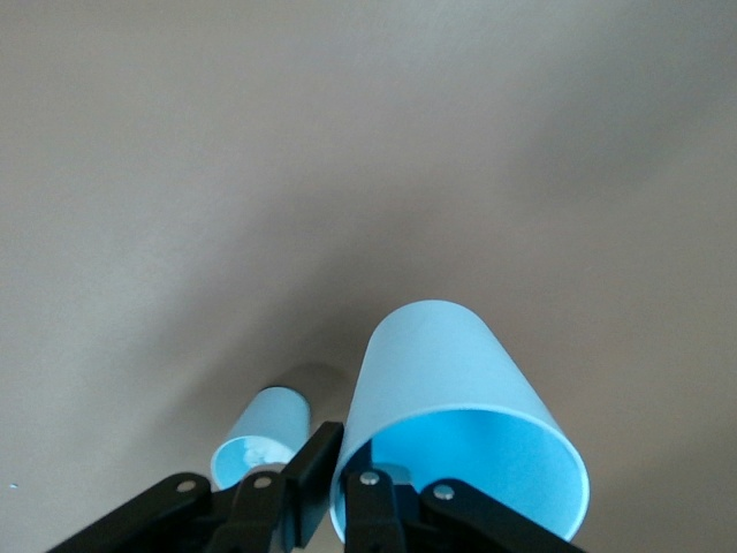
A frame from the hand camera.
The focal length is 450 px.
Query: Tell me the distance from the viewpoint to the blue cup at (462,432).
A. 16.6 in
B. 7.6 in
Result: B.
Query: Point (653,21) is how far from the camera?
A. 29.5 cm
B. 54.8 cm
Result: A.
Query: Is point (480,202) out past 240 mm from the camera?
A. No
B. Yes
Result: B.
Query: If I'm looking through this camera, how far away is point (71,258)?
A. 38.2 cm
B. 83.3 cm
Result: A.
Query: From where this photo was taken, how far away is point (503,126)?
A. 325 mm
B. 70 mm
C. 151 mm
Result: A.
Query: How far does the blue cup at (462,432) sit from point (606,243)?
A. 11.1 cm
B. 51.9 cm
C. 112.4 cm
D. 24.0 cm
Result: D.
